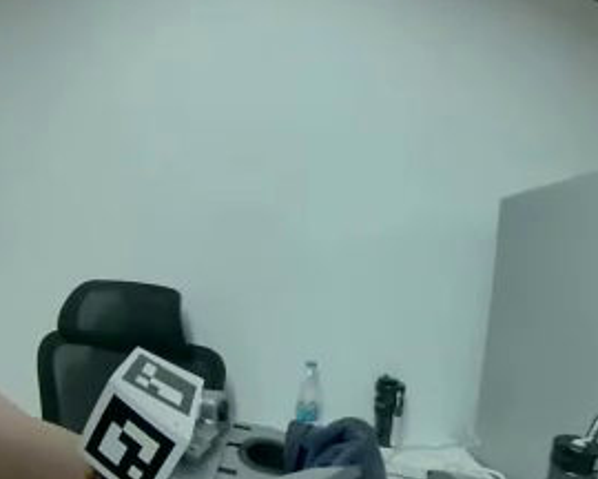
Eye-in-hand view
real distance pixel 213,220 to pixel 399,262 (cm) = 52.5
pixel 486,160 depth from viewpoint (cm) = 93.6
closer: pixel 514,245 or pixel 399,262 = pixel 514,245
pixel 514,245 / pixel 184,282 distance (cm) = 88.1
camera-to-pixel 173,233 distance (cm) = 95.5
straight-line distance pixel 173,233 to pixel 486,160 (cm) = 94.2
